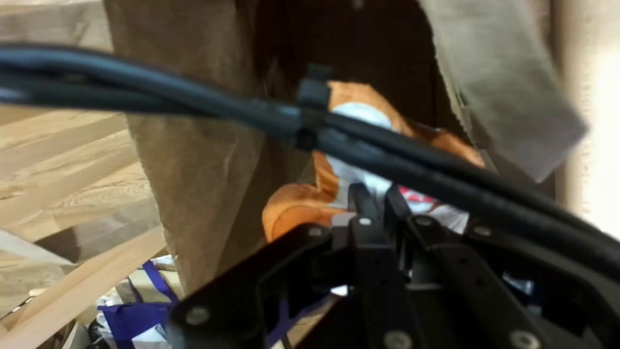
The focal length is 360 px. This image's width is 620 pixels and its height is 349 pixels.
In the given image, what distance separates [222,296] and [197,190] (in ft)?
0.494

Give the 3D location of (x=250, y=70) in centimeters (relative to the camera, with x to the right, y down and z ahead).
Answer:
(-5.1, -8.9, 29.7)

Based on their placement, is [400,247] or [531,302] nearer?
[531,302]

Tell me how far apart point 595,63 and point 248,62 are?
9.08 inches

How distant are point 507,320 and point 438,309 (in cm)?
1.8

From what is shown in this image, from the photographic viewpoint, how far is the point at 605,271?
101mm

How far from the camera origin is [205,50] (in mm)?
241

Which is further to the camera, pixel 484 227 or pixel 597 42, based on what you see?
pixel 597 42

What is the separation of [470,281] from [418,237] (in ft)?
0.105

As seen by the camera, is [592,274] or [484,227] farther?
[484,227]

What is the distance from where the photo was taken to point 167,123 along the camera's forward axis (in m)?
0.204

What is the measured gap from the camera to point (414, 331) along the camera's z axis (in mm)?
72

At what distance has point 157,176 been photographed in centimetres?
20.6

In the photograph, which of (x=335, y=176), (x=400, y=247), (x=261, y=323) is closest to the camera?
(x=261, y=323)

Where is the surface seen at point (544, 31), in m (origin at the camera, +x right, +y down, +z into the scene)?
(0.126, -0.078, 0.193)

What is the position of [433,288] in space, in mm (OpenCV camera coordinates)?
(34, 31, 98)

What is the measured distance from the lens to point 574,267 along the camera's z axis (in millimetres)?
102

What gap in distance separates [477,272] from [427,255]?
0.058 ft

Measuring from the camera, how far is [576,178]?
212 mm

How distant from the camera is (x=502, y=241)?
116mm

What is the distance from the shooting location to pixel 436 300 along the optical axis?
9.2 cm

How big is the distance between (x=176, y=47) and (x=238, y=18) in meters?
0.082

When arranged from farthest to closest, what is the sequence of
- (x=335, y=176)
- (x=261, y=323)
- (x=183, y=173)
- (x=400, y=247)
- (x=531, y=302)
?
1. (x=183, y=173)
2. (x=335, y=176)
3. (x=400, y=247)
4. (x=531, y=302)
5. (x=261, y=323)
